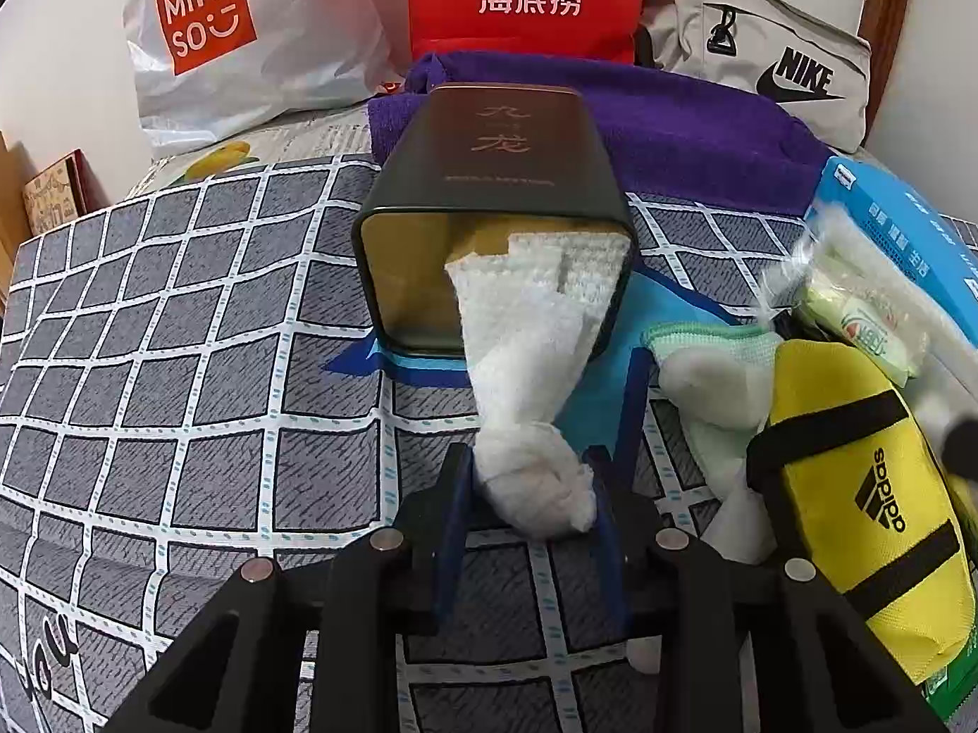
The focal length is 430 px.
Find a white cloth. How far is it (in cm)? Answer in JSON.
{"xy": [533, 305], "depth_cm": 11.2}
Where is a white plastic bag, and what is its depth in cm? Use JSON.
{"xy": [244, 58], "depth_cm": 22.7}
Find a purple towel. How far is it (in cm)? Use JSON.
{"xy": [682, 136], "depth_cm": 21.2}
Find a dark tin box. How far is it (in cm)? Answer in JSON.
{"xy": [490, 163], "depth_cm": 12.2}
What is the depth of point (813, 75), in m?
0.340
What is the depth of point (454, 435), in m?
0.132
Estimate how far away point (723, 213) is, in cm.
23.0
